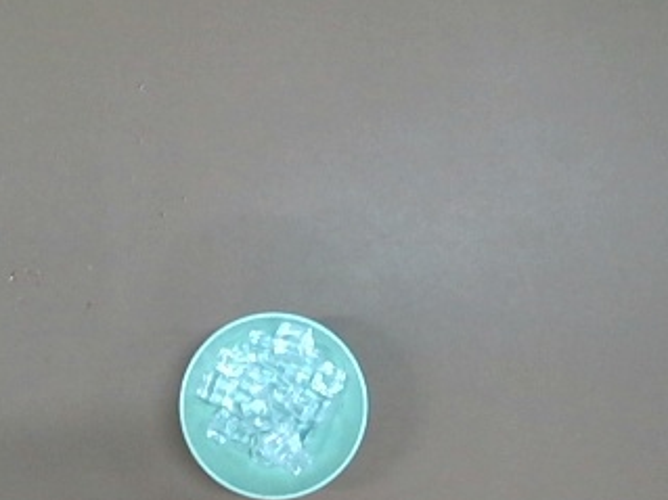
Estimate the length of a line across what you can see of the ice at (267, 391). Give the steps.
Physical size: about 10.3 cm
Endpoints: (243, 450), (296, 325)
Apparent size = sqrt((296 - 243)^2 + (450 - 325)^2) = 136 px
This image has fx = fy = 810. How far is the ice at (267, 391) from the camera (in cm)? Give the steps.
Depth = focal length * physical size / apparent size = 810 * 10.3 / 136 = 61.3 cm
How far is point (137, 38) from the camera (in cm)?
61.8
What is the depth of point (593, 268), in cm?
63.4
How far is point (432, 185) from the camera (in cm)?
62.8
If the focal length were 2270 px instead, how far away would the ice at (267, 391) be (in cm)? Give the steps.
Depth = focal length * physical size / apparent size = 2270 * 10.3 / 136 = 171.9 cm
